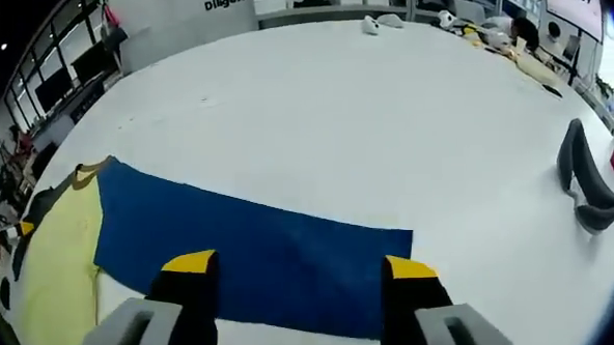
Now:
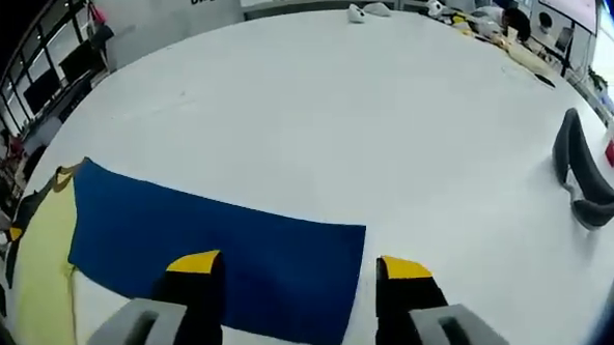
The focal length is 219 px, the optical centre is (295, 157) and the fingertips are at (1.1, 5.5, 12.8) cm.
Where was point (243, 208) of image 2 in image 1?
[272, 208]
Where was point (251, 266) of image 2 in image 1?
[279, 262]
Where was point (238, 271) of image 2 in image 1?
[257, 268]
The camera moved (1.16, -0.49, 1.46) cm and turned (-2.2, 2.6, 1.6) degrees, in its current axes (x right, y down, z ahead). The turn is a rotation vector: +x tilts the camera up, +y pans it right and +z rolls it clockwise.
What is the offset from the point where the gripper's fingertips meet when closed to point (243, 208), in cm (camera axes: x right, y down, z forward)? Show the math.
Same point in image 1: (272, 208)
Lens distortion: too large to triangulate
Depth ≈ 17.6 cm
Right of the camera ≈ -4.4 cm
Down from the camera ≈ 4.3 cm
Offset = (right, down, depth) − fingertips = (-4.4, 4.3, 17.6) − (1.1, 5.5, 12.8) = (-5.5, -1.2, 4.8) cm
If I closed now, would that point be between the fingertips? no
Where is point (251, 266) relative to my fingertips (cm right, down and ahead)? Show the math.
Same point in image 1: (279, 262)
Lens distortion: too large to triangulate
Depth ≈ 14.0 cm
Right of the camera ≈ -3.1 cm
Down from the camera ≈ 7.8 cm
Offset = (right, down, depth) − fingertips = (-3.1, 7.8, 14.0) − (1.1, 5.5, 12.8) = (-4.2, 2.3, 1.2) cm
If I closed now, would that point be between the fingertips? no
